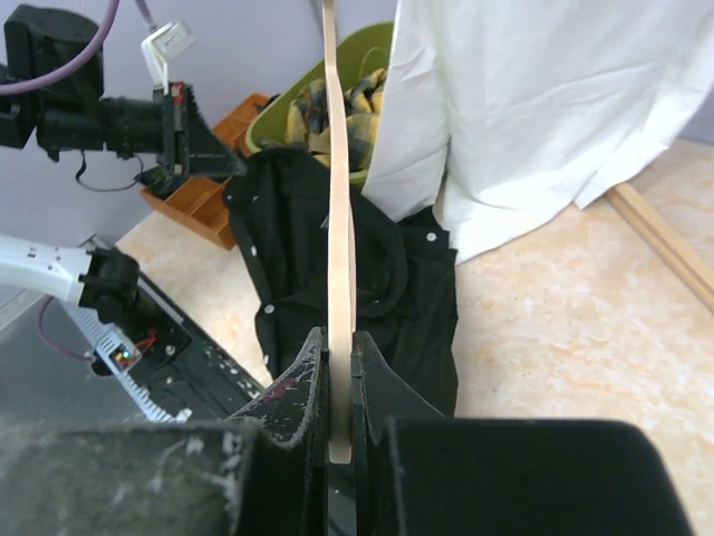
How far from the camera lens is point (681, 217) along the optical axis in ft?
1.99

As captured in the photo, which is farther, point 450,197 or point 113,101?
point 450,197

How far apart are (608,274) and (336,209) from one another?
1.798 feet

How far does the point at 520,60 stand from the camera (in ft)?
1.66

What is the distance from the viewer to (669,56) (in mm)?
542

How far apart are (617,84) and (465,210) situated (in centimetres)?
25.3

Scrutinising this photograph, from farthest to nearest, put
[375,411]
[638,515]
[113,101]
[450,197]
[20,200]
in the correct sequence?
1. [20,200]
2. [450,197]
3. [113,101]
4. [375,411]
5. [638,515]

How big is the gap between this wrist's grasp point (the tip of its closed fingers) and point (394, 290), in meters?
0.40

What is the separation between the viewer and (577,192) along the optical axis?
0.65m

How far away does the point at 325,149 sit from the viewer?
0.65 metres

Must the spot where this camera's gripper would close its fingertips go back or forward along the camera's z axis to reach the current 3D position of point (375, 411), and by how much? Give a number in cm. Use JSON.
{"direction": "back", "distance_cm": 7.3}

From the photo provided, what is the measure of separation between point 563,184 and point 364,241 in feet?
1.03

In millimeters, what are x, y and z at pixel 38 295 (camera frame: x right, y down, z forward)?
(-609, 45, 827)

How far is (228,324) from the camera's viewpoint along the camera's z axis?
27.03 inches

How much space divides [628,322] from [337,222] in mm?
522

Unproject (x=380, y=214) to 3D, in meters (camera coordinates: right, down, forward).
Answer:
(0.032, -0.075, 0.583)

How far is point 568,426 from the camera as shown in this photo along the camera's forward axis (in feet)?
0.11

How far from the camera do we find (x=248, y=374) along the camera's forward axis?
0.62 m

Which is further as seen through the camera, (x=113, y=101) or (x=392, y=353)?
(x=392, y=353)

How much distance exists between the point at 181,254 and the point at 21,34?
47.7 cm

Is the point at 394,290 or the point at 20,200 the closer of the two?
the point at 394,290

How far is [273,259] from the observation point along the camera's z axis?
0.59 meters

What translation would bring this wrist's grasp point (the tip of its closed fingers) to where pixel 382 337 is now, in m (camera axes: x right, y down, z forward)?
(0.034, 0.060, 0.386)

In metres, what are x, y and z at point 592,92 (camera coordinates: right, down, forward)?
(0.305, -0.232, 0.559)

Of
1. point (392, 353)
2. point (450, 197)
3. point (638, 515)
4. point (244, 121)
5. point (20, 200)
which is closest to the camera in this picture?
point (638, 515)

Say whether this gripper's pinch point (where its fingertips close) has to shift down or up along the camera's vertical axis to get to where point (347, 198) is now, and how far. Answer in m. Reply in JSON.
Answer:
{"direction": "up", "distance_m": 0.048}

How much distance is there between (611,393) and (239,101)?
932 millimetres
